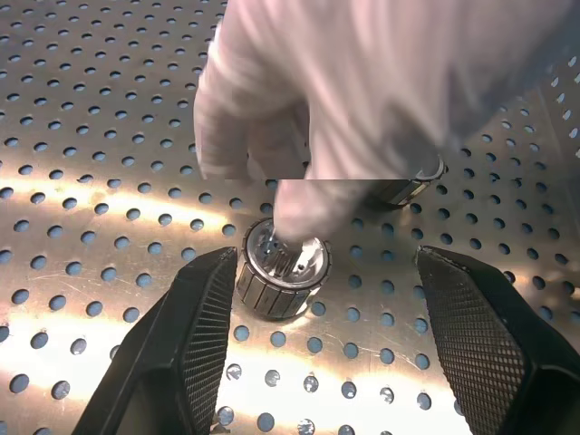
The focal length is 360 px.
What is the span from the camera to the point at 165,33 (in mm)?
294

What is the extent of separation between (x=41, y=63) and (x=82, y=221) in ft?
0.483

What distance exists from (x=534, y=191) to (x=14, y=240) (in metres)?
0.333

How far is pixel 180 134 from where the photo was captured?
9.42 inches

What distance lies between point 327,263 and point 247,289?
0.042 meters

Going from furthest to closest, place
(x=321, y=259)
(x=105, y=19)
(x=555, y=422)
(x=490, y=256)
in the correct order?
(x=105, y=19) → (x=490, y=256) → (x=321, y=259) → (x=555, y=422)

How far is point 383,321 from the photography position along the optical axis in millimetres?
194

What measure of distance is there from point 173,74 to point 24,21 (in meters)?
0.132

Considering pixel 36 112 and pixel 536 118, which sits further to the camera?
pixel 536 118

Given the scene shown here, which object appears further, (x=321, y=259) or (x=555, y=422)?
(x=321, y=259)

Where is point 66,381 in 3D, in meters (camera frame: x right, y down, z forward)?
(-0.102, 0.077, 0.164)

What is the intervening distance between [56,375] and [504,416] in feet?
0.598

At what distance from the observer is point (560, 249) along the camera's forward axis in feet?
0.772

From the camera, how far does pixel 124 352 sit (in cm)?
6.4

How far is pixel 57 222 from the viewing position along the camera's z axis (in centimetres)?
19.9

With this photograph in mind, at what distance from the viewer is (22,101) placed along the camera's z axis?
23.8 cm

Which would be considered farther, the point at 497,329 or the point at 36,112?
the point at 36,112

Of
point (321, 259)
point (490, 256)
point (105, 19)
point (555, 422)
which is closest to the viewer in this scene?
point (555, 422)

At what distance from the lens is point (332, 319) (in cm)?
19.1

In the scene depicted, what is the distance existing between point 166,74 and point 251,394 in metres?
0.226

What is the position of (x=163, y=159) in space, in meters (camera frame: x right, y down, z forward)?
(-0.078, -0.036, 0.228)

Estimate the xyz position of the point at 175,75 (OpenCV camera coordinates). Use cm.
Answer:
(-8.2, -10.5, 26.7)

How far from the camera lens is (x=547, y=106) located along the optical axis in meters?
0.302
